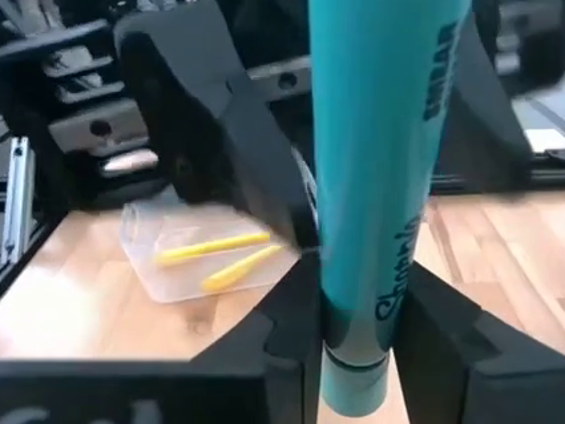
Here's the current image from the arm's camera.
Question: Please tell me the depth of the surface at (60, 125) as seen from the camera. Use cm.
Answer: 14.3

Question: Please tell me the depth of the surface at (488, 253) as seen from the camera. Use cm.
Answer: 51.9

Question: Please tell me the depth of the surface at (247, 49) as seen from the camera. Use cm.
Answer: 14.3

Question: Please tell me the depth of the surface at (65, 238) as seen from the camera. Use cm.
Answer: 60.6

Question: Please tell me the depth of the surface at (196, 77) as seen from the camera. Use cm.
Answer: 11.6

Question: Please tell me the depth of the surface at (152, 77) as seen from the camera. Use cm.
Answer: 12.1

